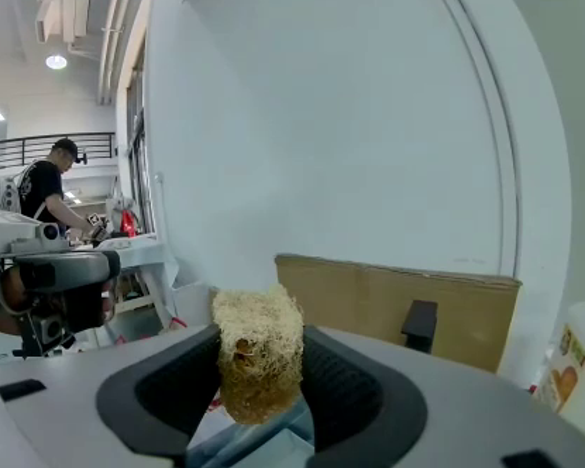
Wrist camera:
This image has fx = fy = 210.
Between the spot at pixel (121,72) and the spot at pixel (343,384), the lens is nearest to the spot at pixel (343,384).
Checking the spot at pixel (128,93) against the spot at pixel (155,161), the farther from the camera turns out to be the spot at pixel (128,93).
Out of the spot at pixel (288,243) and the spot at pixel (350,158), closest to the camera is the spot at pixel (350,158).
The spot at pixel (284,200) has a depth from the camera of 25.3 in.
